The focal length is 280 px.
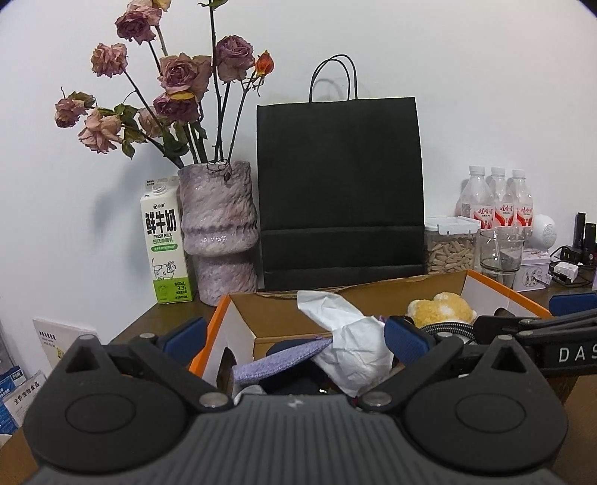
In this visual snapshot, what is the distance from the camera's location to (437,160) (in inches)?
19.31

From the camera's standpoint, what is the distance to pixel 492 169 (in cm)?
46.0

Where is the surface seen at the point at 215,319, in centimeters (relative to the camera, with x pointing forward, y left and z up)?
(26.2, 8.0, -6.9)

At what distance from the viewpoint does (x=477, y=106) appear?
449mm

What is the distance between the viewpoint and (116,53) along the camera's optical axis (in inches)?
11.65

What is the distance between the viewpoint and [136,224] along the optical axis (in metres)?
0.58

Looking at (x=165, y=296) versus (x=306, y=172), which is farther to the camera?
(x=165, y=296)

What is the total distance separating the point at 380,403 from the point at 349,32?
2.048 feet

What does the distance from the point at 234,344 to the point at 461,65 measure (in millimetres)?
675

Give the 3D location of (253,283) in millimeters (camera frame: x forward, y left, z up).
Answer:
(492, 77, -60)

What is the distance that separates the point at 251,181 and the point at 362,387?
0.42 meters

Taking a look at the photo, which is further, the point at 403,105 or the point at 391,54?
the point at 391,54

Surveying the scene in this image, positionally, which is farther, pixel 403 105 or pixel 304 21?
pixel 304 21

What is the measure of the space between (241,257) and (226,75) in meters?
0.29

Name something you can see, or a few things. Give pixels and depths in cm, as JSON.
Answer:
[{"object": "crumpled white tissue", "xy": [346, 343], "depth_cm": 16.9}, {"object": "purple cloth", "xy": [283, 360], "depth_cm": 18.5}]

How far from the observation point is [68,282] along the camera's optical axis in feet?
2.11

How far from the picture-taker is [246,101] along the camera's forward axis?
1.616ft

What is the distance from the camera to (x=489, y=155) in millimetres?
472
